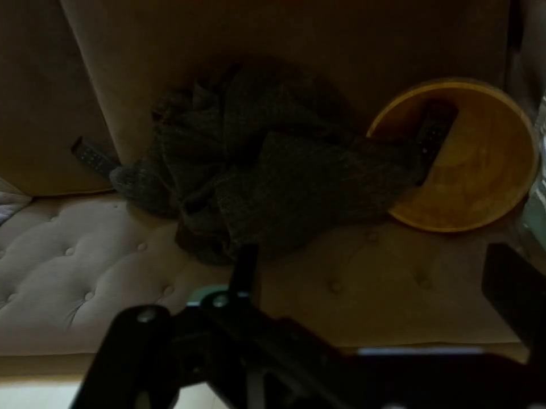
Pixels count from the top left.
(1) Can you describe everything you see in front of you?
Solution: I see a dimly lit beige couch with a tufted seat and a crumpled dark cloth, possibly a garment, lying in the middle. A dark remote sticks out at the cloth's left side, and another rests in a round wooden-looking bowl on the right. My dark gripper parts show along the bottom of the view.
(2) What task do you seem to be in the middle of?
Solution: I seem to be tidying up items on a couch, perhaps sorting things into a container.
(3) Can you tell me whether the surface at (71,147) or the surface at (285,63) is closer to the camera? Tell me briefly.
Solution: The surface at (285,63) sits closer.
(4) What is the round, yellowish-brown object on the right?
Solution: A wooden-looking bowl
